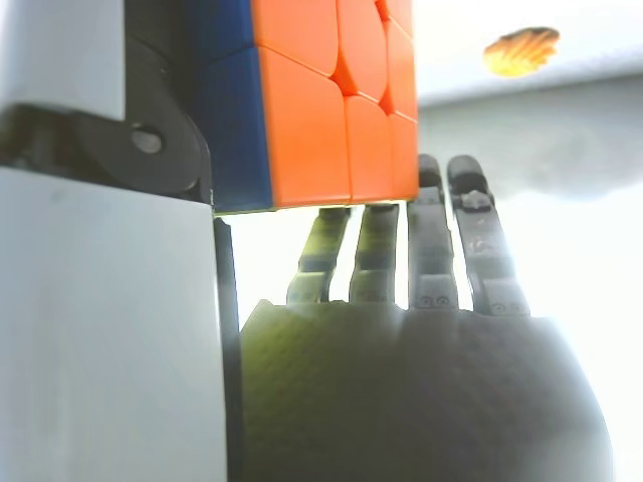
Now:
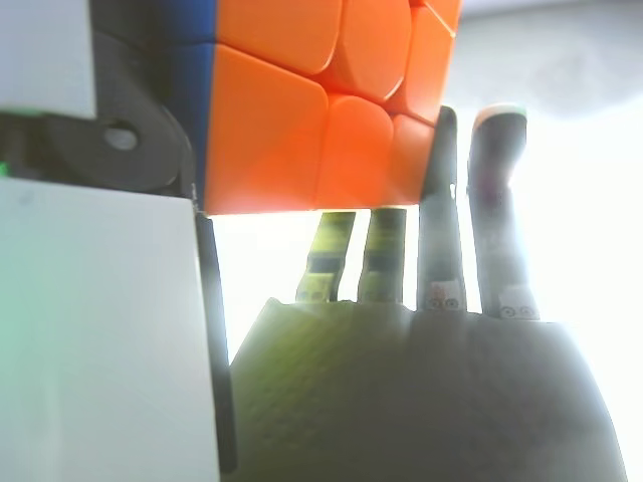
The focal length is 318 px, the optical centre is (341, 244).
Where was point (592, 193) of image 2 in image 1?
[603, 273]
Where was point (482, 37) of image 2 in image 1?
[478, 120]
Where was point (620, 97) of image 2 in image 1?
[623, 179]
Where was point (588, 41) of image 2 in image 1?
[586, 123]
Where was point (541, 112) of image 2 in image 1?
[543, 193]
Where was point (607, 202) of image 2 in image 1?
[619, 282]
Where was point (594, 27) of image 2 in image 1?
[591, 110]
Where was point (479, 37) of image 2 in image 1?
[475, 120]
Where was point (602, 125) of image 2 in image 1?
[607, 205]
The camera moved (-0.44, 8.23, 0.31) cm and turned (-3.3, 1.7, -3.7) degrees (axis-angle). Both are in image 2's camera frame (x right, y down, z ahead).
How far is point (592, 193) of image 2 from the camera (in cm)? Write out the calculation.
In image 1: (603, 273)
Lens distortion: too large to triangulate
Estimated depth ≈ 32.2 cm
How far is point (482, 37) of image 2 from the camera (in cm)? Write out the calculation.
In image 1: (478, 120)
Lens distortion: too large to triangulate
Estimated depth ≈ 34.7 cm
